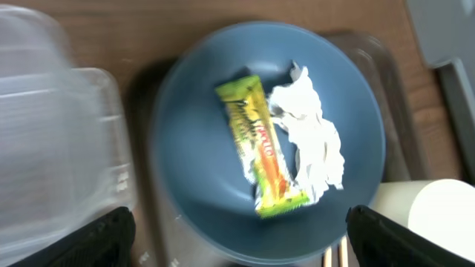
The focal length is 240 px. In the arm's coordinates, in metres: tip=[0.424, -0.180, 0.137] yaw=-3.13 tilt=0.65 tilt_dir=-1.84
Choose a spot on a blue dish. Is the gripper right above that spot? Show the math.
Blue dish: pixel (192, 133)
Going straight down, the gripper lands at: (208, 194)
Error right in the image ≈ -0.016 m
Error up in the image ≈ 0.054 m
Image right, in the arm's axes = (cos(yaw), sin(yaw)) = (cos(-3.13), sin(-3.13)) = (-1.000, -0.012)
Image up, in the arm's axes = (-sin(yaw), cos(yaw)) = (0.012, -1.000)
Move = error right · image right + error up · image up = -0.016 · (-1.000, -0.012) + 0.054 · (0.012, -1.000) = (0.017, -0.054) m
Target = tip + move = (0.424, -0.180) + (0.017, -0.054) = (0.441, -0.234) m
Length of the move = √(0.017² + (-0.054)²) = 0.057 m
Lined up (within 0.02 m)? 0.057 ≥ 0.02, so no
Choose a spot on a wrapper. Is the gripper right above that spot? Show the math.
Wrapper: pixel (261, 148)
Going straight down, the gripper lands at: (208, 194)
Error right in the image ≈ 0.045 m
Error up in the image ≈ 0.040 m
Image right, in the arm's axes = (cos(yaw), sin(yaw)) = (cos(-3.13), sin(-3.13)) = (-1.000, -0.012)
Image up, in the arm's axes = (-sin(yaw), cos(yaw)) = (0.012, -1.000)
Move = error right · image right + error up · image up = 0.045 · (-1.000, -0.012) + 0.040 · (0.012, -1.000) = (-0.045, -0.041) m
Target = tip + move = (0.424, -0.180) + (-0.045, -0.041) = (0.379, -0.221) m
Length of the move = √((-0.045)² + (-0.041)²) = 0.061 m
Lined up (within 0.02 m)? 0.061 ≥ 0.02, so no
